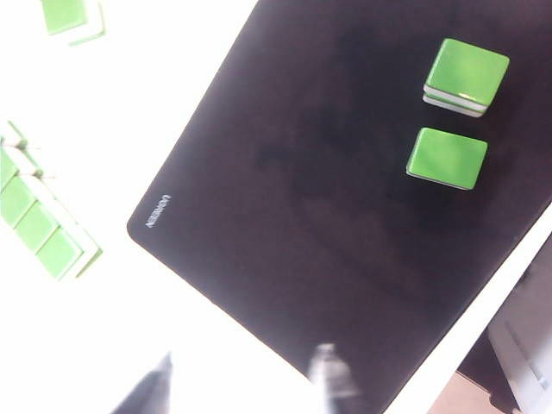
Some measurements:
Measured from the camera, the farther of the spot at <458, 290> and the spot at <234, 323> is the spot at <234, 323>.
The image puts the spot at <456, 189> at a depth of 12 inches.
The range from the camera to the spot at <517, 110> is 12 inches.
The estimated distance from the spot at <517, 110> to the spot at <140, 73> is 13 inches.
